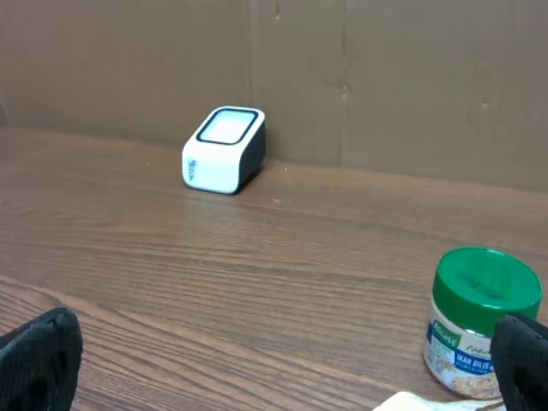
1. gripper has to go left to reach the green-lidded jar @ x=482, y=322?
nope
2. what's the forward distance to the green-lidded jar @ x=482, y=322 from the fingertips along the tool axis
(in meters) Use a full sentence.
The fingertips would draw even with the green-lidded jar @ x=482, y=322 after a forward move of 0.119 m.
